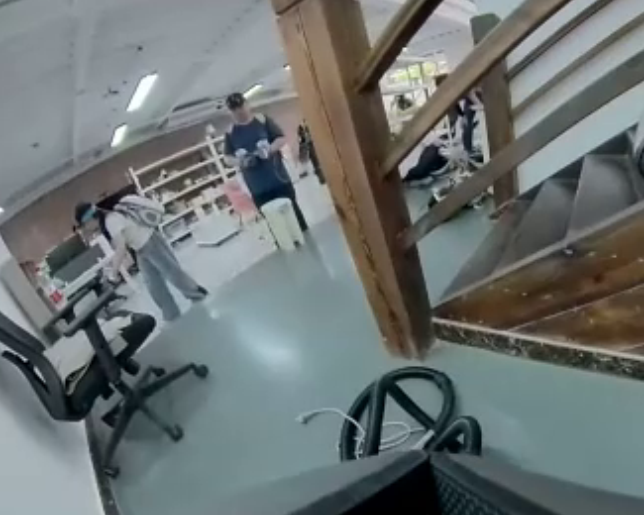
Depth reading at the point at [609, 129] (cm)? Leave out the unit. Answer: 112.8
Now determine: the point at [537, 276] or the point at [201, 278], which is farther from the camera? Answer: point at [201, 278]
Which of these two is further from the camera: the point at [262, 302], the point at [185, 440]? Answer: point at [262, 302]
